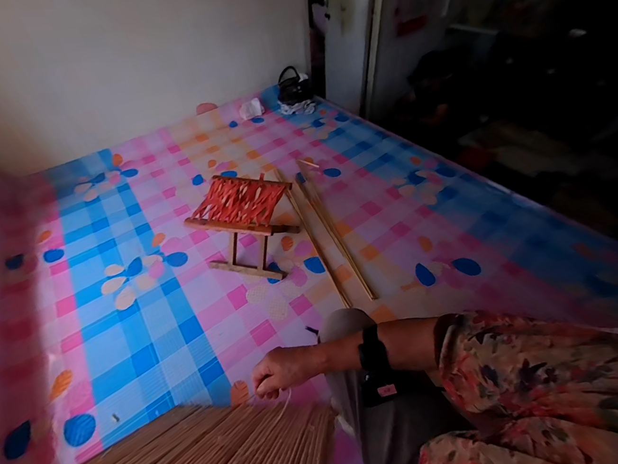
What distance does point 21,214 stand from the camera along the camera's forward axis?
4.061 ft

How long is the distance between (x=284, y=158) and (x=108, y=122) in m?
0.929

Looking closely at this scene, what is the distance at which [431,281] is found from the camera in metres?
0.924

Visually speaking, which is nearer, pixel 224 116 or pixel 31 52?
pixel 31 52

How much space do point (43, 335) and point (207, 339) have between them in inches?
22.78

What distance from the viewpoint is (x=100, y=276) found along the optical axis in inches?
39.78

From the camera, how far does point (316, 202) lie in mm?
1181

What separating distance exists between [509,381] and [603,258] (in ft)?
3.026

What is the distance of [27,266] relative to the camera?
108.0cm

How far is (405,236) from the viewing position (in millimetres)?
1025

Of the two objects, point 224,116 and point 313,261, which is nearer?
point 313,261

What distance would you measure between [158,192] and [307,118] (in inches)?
36.00

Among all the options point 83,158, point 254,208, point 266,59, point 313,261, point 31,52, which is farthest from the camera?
point 266,59

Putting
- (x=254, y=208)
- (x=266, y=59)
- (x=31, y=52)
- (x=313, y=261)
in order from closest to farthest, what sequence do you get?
1. (x=254, y=208)
2. (x=313, y=261)
3. (x=31, y=52)
4. (x=266, y=59)

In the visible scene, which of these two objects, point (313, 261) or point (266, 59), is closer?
point (313, 261)

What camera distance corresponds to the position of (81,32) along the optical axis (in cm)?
118.9

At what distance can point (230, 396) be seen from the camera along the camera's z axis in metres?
0.741

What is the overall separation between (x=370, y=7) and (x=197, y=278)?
2037 millimetres

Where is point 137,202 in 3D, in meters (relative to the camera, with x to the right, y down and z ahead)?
(-0.800, -0.138, 1.261)

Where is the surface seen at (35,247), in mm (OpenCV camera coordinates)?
(-1112, 65, 1103)

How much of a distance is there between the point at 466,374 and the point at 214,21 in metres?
1.762

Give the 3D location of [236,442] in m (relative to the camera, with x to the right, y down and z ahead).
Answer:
(-0.130, 0.377, 0.485)

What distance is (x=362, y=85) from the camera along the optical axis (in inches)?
86.42
